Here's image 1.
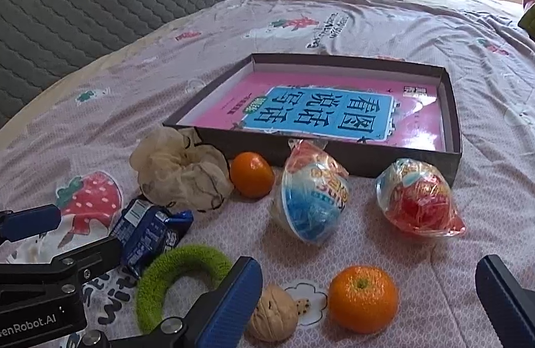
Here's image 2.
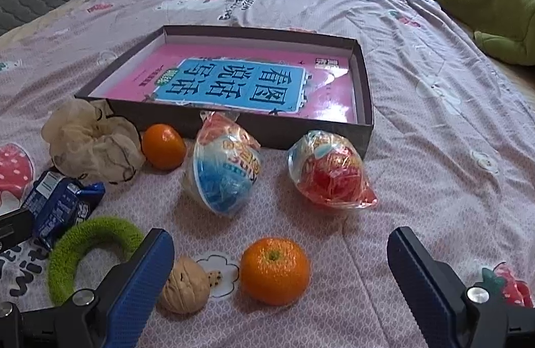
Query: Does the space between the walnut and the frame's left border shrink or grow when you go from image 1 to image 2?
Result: shrink
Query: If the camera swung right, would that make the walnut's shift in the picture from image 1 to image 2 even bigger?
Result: yes
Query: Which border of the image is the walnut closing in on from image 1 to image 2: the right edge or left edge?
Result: left edge
